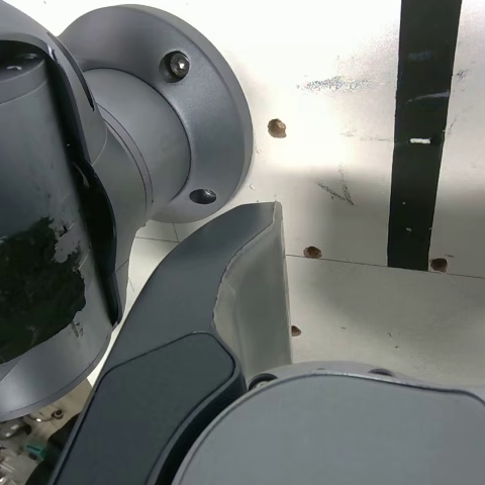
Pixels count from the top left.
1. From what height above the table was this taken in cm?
16.8 cm.
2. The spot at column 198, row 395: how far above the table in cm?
13.7 cm.
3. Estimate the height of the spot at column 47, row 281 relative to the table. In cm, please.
10.9 cm.
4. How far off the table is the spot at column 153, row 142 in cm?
4.4 cm.
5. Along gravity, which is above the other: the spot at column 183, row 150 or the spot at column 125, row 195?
The spot at column 125, row 195.
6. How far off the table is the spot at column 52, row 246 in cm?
10.4 cm.
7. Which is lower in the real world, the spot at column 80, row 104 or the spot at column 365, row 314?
The spot at column 365, row 314.
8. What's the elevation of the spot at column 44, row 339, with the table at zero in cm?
11.5 cm.
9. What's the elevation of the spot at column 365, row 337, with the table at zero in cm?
0.0 cm.
